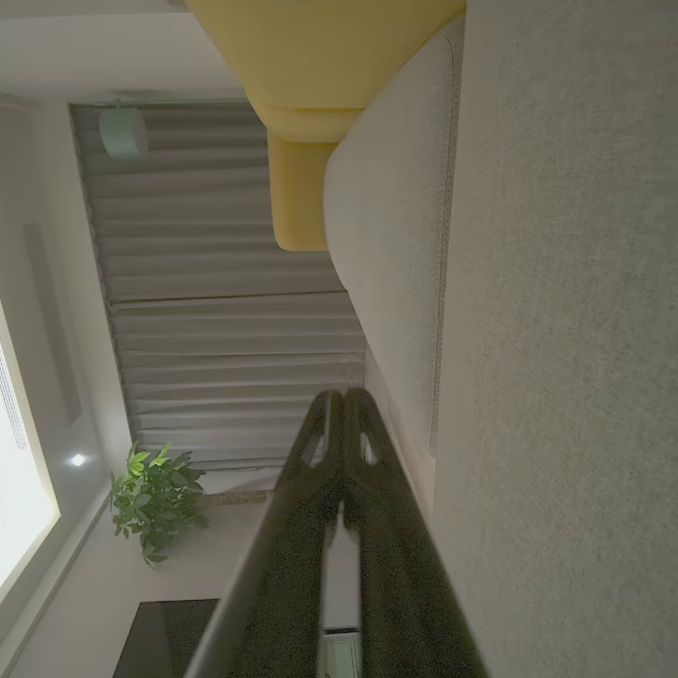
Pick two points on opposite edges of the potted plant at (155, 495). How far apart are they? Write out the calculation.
Actual size: about 72.2 cm
Endpoints: (114, 532), (191, 465)
Apparent size = sqrt((191 - 114)^2 + (532 - 465)^2) = 102 px
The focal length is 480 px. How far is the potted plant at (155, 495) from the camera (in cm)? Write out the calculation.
Depth = focal length * actual size / apparent size = 480 * 72.2 / 102 = 339.8 cm
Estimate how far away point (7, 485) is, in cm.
285.0
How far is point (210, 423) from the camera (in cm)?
425.1
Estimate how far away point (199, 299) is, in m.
3.880
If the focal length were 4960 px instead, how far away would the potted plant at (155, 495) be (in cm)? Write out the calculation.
Depth = focal length * actual size / apparent size = 4960 * 72.2 / 102 = 3510.9 cm
